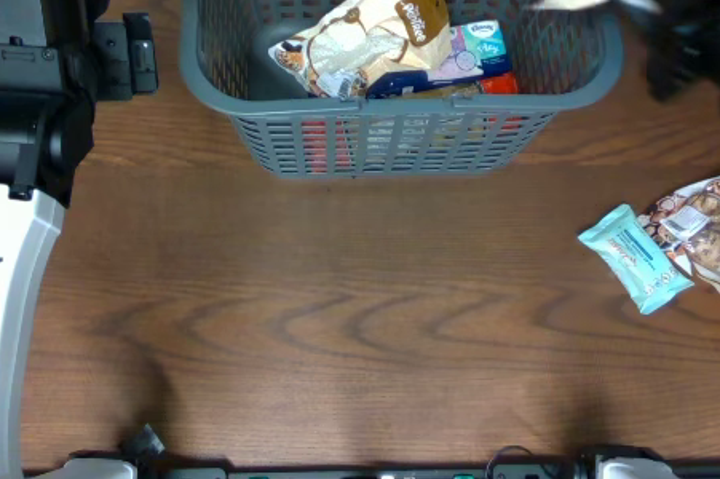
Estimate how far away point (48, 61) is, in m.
0.453
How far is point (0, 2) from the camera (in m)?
0.437
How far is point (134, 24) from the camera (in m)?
0.604
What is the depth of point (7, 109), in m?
0.422
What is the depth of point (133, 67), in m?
0.614
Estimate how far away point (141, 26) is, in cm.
60.5
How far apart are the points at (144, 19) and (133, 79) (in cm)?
5.0
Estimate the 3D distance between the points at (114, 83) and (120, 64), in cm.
1.7
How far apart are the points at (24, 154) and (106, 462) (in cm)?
37.5
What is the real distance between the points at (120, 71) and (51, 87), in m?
0.136
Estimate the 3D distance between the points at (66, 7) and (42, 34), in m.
0.029
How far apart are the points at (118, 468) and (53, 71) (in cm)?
37.7
